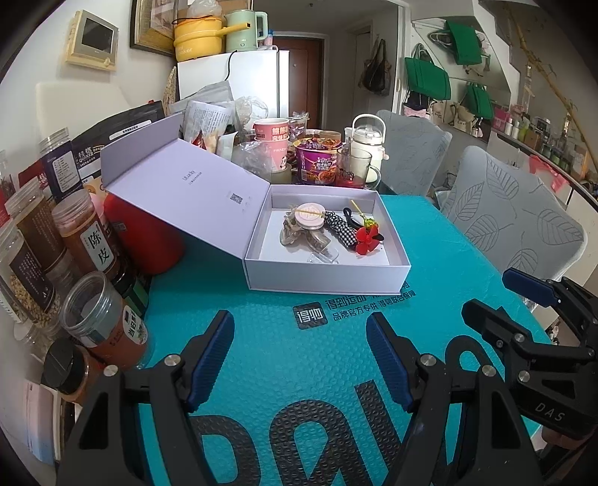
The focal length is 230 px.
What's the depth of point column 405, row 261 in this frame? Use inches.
11.4 in
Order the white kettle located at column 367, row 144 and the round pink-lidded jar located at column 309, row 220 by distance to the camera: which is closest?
the round pink-lidded jar
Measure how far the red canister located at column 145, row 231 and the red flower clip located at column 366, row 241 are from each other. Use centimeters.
34.4 cm
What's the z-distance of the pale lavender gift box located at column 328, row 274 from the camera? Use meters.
0.288 m
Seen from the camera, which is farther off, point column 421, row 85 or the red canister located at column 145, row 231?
point column 421, row 85
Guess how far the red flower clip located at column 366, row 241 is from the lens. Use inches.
14.2 in
